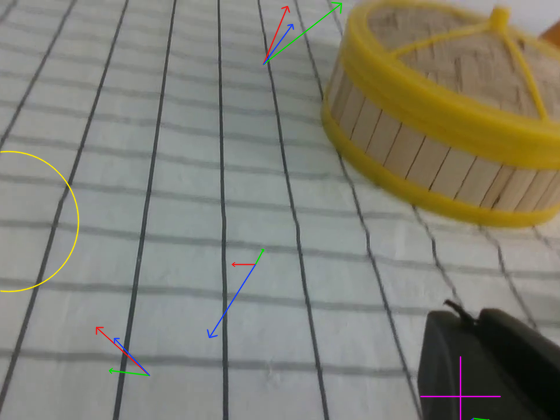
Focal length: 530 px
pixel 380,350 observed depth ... 28 cm.
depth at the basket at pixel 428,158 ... 37 cm.
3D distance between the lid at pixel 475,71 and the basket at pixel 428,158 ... 7 cm.
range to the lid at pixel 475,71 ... 38 cm.
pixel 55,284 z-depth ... 26 cm.
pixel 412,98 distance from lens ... 36 cm.
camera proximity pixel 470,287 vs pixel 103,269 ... Pixel 103,269.
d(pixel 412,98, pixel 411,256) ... 11 cm.
